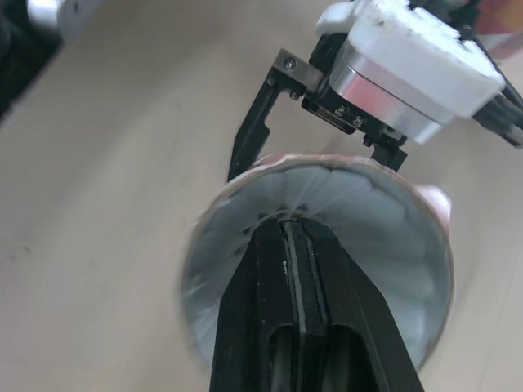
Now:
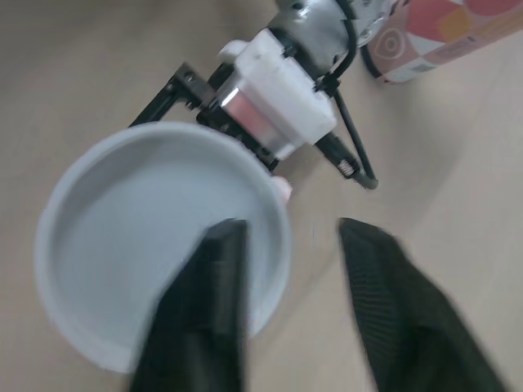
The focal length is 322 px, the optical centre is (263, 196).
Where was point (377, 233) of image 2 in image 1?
on the gripper
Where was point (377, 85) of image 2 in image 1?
hidden
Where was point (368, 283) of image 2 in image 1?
on the gripper
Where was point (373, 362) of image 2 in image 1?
on the gripper
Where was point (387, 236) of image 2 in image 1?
on the gripper
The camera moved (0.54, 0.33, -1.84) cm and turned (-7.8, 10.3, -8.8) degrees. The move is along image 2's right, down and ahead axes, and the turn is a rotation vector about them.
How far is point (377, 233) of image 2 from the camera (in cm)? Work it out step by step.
Match in image 1: it moves with the camera, so can't triangulate
Depth by eye ≈ 8.0 cm
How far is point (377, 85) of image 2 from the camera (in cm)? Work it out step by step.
Match in image 1: hidden, so can't triangulate
Depth by eye ≈ 29.2 cm
